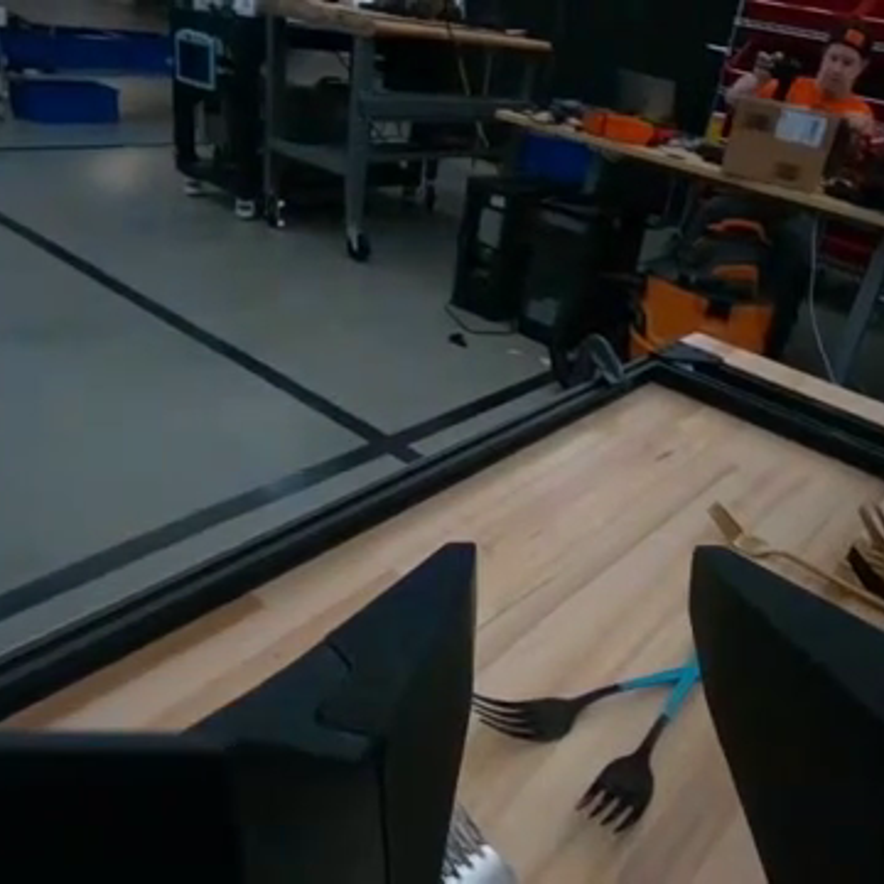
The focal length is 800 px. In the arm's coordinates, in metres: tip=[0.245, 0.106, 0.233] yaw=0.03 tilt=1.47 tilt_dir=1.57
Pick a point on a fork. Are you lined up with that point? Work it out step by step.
Fork: at (617, 799)
Spot straight below the gripper: below the image
Offset right in the image ≈ 0.081 m
Offset up in the image ≈ 0.172 m
Image right, in the arm's axes = (cos(yaw), sin(yaw)) = (cos(0.03), sin(0.03)) = (1.000, 0.030)
Image up, in the arm's axes = (-sin(yaw), cos(yaw)) = (-0.030, 1.000)
Move = offset right × image right + offset up × image up = 0.081 × (1.000, 0.030) + 0.172 × (-0.030, 1.000) = (0.076, 0.174) m
Goal = tip + move = (0.245, 0.106) + (0.076, 0.174) = (0.321, 0.280) m
Distance to move = √(0.076² + 0.174²) = 0.190 m
Lined up (within 0.02 m)? 0.190 ≥ 0.02, so no
